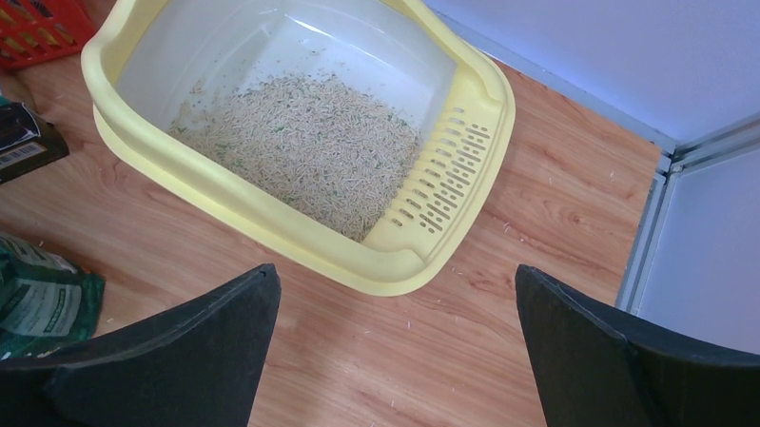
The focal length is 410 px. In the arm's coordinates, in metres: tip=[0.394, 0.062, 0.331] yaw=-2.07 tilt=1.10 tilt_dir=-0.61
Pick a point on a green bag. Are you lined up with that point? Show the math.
Green bag: pixel (51, 294)
Going straight down, the gripper lands at: (338, 300)
Gap right in the picture ≈ -0.241 m
Gap up in the picture ≈ 0.001 m
Picture right, in the arm's axes = (cos(yaw), sin(yaw)) = (cos(-2.07), sin(-2.07)) = (-0.479, -0.878)
Picture up, in the arm's axes = (-sin(yaw), cos(yaw)) = (0.878, -0.479)
Move = gap right * picture right + gap up * picture up = -0.241 * (-0.479, -0.878) + 0.001 * (0.878, -0.479) = (0.116, 0.211) m
Target = tip + move = (0.394, 0.062) + (0.116, 0.211) = (0.510, 0.273) m
Distance to move = sqrt(0.116^2 + 0.211^2) = 0.241 m
Lined up (within 0.02 m)? 0.241 >= 0.02, so no
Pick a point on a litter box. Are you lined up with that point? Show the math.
Litter box: pixel (166, 45)
Going straight down, the gripper lands at: (338, 300)
Gap right in the picture ≈ -0.181 m
Gap up in the picture ≈ 0.246 m
Picture right, in the arm's axes = (cos(yaw), sin(yaw)) = (cos(-2.07), sin(-2.07)) = (-0.479, -0.878)
Picture up, in the arm's axes = (-sin(yaw), cos(yaw)) = (0.878, -0.479)
Move = gap right * picture right + gap up * picture up = -0.181 * (-0.479, -0.878) + 0.246 * (0.878, -0.479) = (0.303, 0.041) m
Target = tip + move = (0.394, 0.062) + (0.303, 0.041) = (0.697, 0.103) m
Distance to move = sqrt(0.303^2 + 0.041^2) = 0.306 m
Lined up (within 0.02 m)? 0.306 >= 0.02, so no
